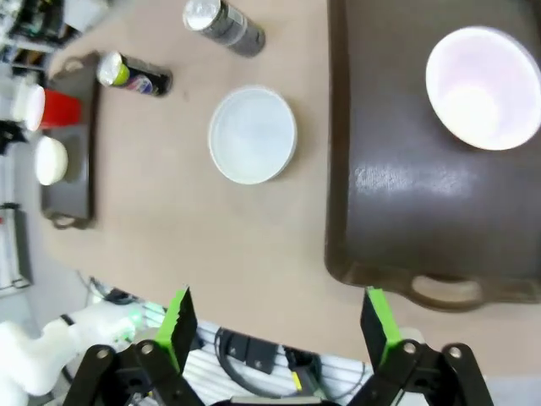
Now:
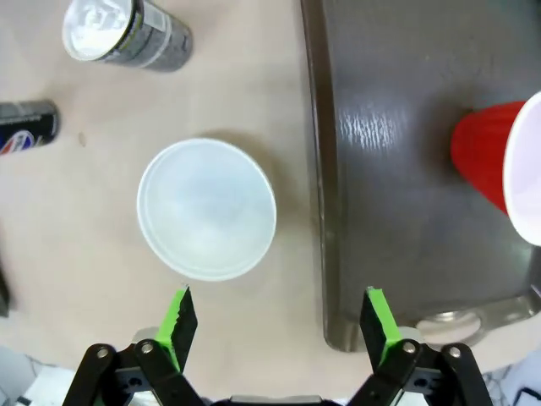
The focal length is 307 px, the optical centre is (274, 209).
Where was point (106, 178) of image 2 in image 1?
[196, 124]
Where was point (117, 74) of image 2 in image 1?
[216, 57]
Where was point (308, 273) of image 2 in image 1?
[322, 207]
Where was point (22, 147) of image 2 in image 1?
[143, 90]
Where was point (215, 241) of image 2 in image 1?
[258, 172]
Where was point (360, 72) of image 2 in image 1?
[369, 58]
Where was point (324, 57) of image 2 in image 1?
[344, 48]
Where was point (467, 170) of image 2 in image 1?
hidden
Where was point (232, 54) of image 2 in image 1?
[288, 48]
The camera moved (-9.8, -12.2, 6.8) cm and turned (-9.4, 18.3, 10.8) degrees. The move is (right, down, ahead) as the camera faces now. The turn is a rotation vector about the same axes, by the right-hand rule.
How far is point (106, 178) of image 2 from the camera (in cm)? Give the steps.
Match in image 1: (196, 124)
Lens distortion: too large to triangulate
Depth by eye ≈ 27.7 cm
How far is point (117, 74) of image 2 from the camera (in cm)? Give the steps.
Match in image 1: (216, 57)
Lens distortion: too large to triangulate
Depth by eye ≈ 24.5 cm
